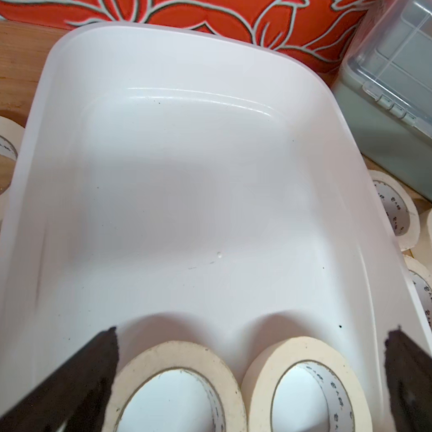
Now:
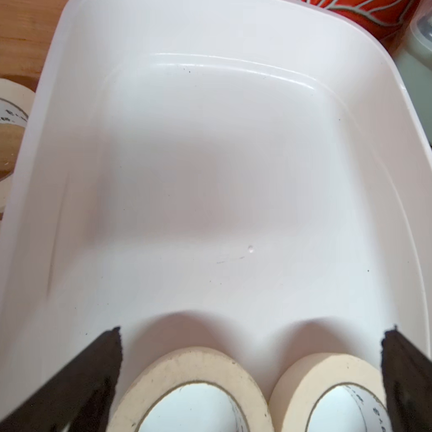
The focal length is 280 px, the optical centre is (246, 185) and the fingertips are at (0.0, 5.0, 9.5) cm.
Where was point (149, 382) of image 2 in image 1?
[131, 372]
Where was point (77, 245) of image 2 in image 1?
[62, 260]
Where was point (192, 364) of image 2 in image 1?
[170, 353]
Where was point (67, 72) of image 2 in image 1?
[53, 106]
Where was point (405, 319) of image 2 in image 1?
[355, 307]
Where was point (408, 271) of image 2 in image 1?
[354, 265]
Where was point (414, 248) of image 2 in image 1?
[357, 245]
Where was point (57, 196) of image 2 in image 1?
[45, 212]
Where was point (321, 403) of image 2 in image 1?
[284, 379]
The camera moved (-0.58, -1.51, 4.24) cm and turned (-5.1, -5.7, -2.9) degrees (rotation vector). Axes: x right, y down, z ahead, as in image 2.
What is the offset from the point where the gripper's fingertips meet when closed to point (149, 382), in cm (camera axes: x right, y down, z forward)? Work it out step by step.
In image 1: (131, 372)
Lens distortion: small
With the camera's turn undone = (131, 372) rotated by (5.1, 5.7, 2.9) degrees = (159, 327)
Parallax in y = 327 - 382 = -55 px
Pixels from centre = 327 - 185 = 142 px
Depth = (focal length × move down - pixels from centre × move ahead) / parallax = (280 × (-1.51) - 142 × 4.24) / (-55) = (-422.8 - 602.08) / (-55) = -1024.88 / (-55) = 18.6 cm
Right of the camera ≈ -6.5 cm
Down from the camera ≈ 12.4 cm
From the fingertips = (right, down, depth) - fingertips = (-6.5, 12.4, 18.6) - (0.0, 5.0, 9.5) = (-6.5, 7.4, 9.1) cm
Is that point where the fingertips would close? no
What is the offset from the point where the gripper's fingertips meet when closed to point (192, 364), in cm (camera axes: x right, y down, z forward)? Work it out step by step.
In image 1: (170, 353)
Lens distortion: small
With the camera's turn undone = (170, 353) rotated by (5.1, 5.7, 2.9) degrees = (195, 314)
Parallax in y = 314 - 364 = -50 px
Pixels from centre = 314 - 185 = 129 px
Depth = (focal length × move down - pixels from centre × move ahead) / parallax = (280 × (-1.51) - 129 × 4.24) / (-50) = (-422.8 - 546.96) / (-50) = -969.76 / (-50) = 19.4 cm
Right of the camera ≈ -3.8 cm
Down from the camera ≈ 11.6 cm
From the fingertips = (right, down, depth) - fingertips = (-3.8, 11.6, 19.4) - (0.0, 5.0, 9.5) = (-3.8, 6.6, 9.9) cm
Is that point where the fingertips would close? no
